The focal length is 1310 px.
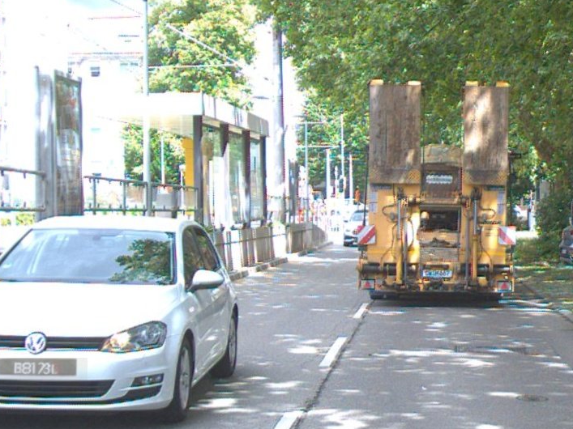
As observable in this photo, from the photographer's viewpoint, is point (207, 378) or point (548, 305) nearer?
point (207, 378)

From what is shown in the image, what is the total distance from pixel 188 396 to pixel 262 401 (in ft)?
3.24

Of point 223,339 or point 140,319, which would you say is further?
point 223,339

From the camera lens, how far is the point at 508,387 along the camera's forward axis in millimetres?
11481

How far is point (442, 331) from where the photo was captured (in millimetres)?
16973

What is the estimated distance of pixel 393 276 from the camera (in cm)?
2083

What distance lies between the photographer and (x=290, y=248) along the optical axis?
1658 inches

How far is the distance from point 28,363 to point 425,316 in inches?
418

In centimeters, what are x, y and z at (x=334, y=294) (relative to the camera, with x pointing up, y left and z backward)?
(-141, -89, -2451)

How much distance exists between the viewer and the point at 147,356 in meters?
9.62

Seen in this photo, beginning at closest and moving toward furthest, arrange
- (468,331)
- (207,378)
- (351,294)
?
(207,378) → (468,331) → (351,294)

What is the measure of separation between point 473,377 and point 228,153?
62.2ft

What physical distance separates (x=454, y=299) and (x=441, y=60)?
921 cm

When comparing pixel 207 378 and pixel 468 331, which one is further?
pixel 468 331

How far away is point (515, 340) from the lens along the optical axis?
1580cm

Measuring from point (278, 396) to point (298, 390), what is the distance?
0.30 metres

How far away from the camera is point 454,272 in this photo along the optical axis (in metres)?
20.7

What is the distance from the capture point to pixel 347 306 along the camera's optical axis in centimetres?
2144

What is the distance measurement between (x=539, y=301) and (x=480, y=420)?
1350cm

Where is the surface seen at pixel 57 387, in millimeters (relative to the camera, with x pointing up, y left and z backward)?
(-1179, 1623, -9665)

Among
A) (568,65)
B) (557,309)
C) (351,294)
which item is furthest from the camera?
(351,294)

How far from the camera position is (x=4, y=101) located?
71.9 m

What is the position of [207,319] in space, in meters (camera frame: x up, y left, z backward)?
(-0.78, 0.61, -10.42)
